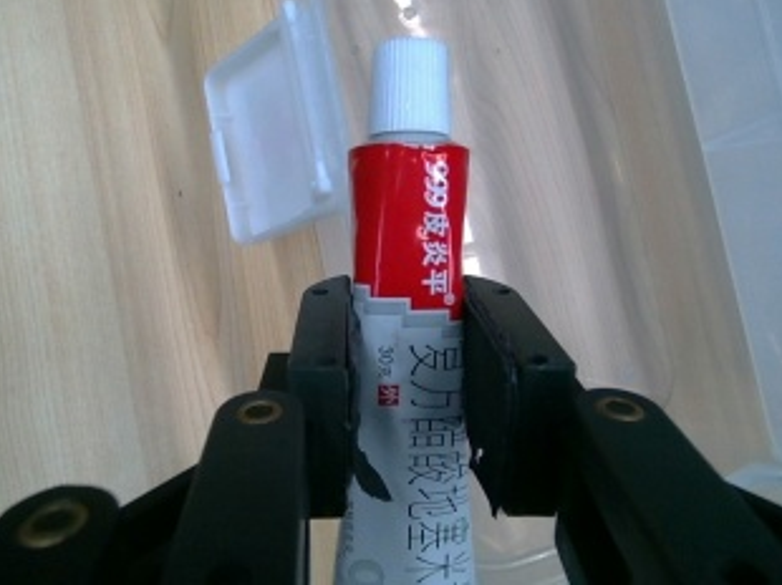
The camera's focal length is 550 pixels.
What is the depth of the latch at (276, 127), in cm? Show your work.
Physical size ≈ 6.9 cm
Edges: (259, 33), (296, 229)
Apparent size = √((296 − 259)² + (229 − 33)²) = 199 px
Depth = focal length × physical size / apparent size = 550 × 6.9 / 199 = 19.1 cm
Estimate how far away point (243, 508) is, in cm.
5.4
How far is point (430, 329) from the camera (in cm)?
9.0
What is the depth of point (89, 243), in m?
0.242
